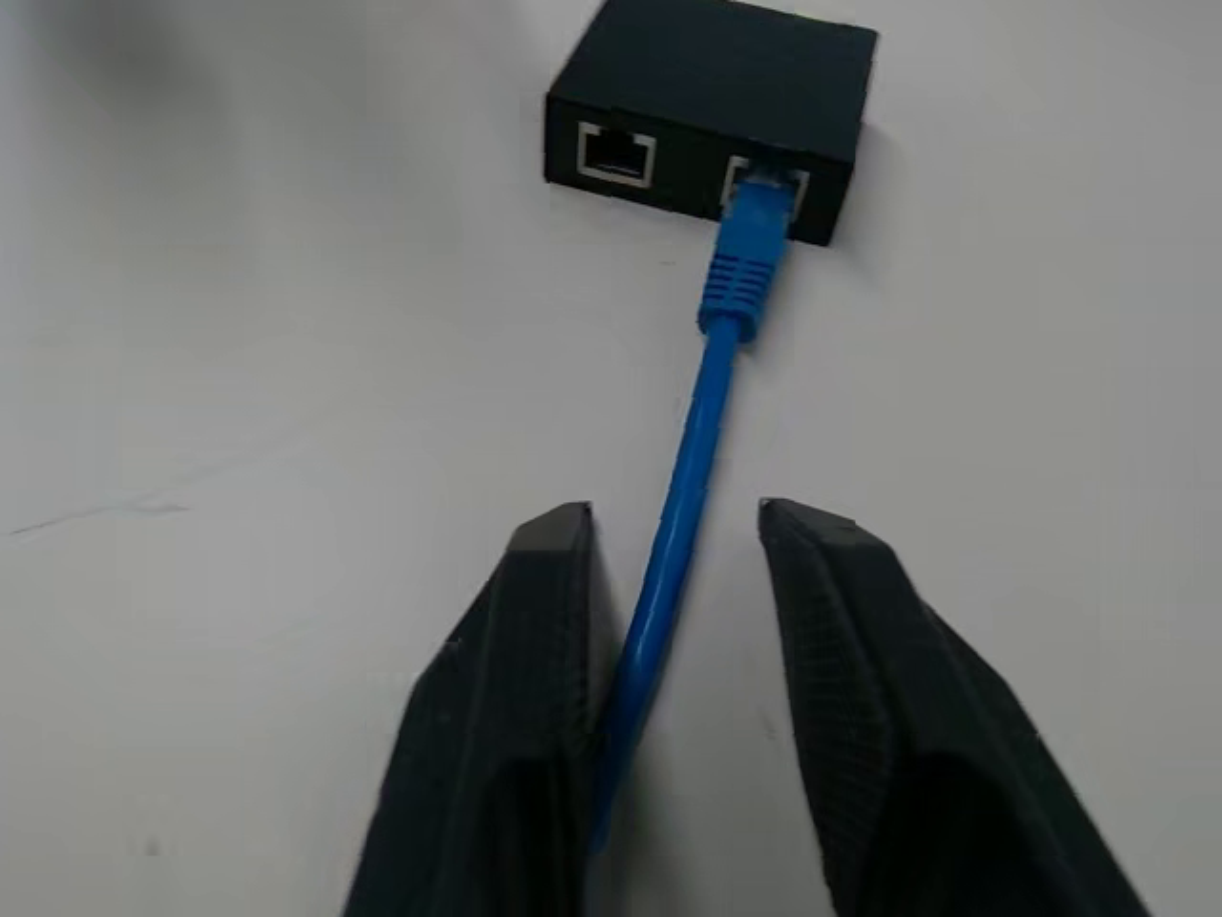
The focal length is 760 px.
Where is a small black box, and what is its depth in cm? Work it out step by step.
Position in the image: (680, 94)
Opposite edges: (559, 77), (856, 139)
Span in pixels = √((856 - 559)² + (139 - 77)²) = 303 px
Real span ≈ 5.2 cm
Distance = focal length × real span / span in pixels = 760 × 5.2 / 303 = 13.0 cm
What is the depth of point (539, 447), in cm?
10.9
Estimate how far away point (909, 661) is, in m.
0.063
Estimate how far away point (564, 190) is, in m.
0.141
